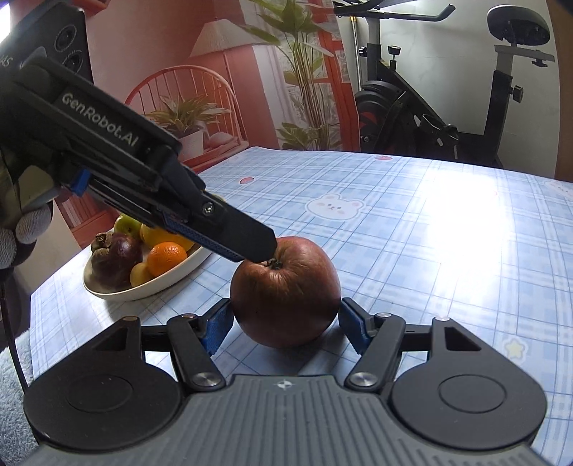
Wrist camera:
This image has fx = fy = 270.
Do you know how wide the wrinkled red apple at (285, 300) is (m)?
around 0.056 m
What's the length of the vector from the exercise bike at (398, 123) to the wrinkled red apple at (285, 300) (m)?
around 1.085 m
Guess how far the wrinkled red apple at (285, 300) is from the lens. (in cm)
around 11.8 cm
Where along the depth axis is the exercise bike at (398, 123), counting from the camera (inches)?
around 37.9 in
